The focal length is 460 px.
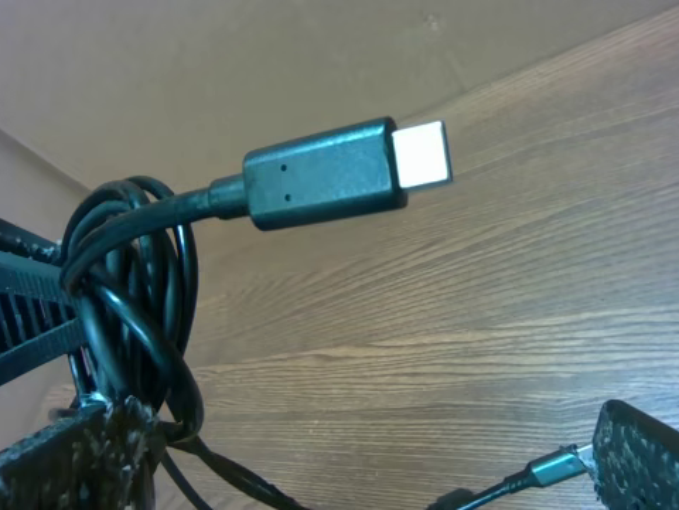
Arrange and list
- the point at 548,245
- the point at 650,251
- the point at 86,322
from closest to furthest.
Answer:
the point at 86,322, the point at 650,251, the point at 548,245

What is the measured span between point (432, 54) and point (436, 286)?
12.97 inches

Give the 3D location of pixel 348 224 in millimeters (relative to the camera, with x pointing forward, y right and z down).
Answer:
(646, 14, -43)

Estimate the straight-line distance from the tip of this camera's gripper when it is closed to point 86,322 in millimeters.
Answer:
98

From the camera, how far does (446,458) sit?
0.388 meters

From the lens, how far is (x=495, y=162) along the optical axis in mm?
538

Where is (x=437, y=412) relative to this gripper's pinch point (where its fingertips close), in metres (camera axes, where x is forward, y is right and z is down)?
(0.321, 0.084, 0.110)

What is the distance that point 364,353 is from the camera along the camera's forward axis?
1.653ft

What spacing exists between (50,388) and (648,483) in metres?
1.079

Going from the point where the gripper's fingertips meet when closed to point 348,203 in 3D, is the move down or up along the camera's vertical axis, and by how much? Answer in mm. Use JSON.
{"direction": "up", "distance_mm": 44}

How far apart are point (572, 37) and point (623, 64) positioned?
0.085 m

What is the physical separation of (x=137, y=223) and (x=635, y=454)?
11.9 cm

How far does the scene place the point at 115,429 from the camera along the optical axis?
8.6 cm

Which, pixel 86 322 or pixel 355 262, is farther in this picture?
pixel 355 262

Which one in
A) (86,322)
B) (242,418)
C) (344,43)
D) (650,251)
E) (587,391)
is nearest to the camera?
(86,322)

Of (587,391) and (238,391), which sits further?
(238,391)

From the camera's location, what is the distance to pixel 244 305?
694mm

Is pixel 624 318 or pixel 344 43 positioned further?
pixel 344 43

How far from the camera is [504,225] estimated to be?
1.577ft

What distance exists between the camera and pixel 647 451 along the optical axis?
0.239 ft

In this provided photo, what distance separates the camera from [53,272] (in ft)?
0.520

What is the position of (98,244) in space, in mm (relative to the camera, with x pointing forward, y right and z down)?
(129, -65, -3)

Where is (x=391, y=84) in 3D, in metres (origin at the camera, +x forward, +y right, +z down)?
(0.663, 0.076, -0.248)

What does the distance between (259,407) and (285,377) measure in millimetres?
46

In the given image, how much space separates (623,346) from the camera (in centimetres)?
34.7

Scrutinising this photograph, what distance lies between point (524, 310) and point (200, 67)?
58.3 centimetres

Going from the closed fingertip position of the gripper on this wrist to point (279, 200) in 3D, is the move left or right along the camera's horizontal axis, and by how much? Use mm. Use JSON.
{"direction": "left", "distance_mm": 19}
